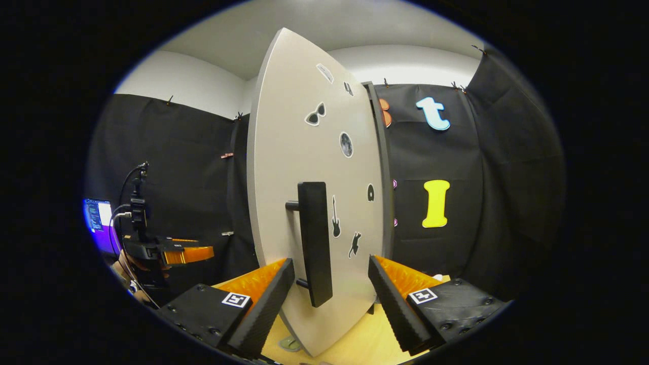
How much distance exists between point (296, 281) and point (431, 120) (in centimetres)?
103.0

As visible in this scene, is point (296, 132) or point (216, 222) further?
point (216, 222)

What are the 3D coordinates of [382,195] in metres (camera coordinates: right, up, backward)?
(0.142, -0.026, -0.392)

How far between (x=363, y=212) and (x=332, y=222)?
10.1 cm

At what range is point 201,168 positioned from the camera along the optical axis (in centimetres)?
91.2

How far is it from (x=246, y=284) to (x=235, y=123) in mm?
1383

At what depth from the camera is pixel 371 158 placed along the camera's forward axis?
353 mm

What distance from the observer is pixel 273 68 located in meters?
0.143

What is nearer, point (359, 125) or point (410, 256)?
point (359, 125)

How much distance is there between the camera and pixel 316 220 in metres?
0.150

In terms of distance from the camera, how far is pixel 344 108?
27.5 centimetres

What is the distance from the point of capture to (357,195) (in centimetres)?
28.2

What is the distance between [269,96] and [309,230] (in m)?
0.162

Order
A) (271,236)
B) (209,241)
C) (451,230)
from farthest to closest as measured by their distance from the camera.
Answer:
(209,241)
(451,230)
(271,236)

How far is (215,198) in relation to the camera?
0.988 m

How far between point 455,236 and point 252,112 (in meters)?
1.107

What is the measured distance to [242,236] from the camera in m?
1.053

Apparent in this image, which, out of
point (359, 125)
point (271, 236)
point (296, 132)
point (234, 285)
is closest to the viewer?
point (234, 285)

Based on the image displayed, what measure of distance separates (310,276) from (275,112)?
0.193 meters

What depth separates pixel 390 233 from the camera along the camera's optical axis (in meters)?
0.392

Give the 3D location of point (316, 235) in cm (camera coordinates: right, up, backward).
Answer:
(-0.9, -5.3, -14.8)

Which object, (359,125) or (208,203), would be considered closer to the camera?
(359,125)

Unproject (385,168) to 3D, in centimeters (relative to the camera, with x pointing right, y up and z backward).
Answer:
(15.2, 5.2, -39.1)
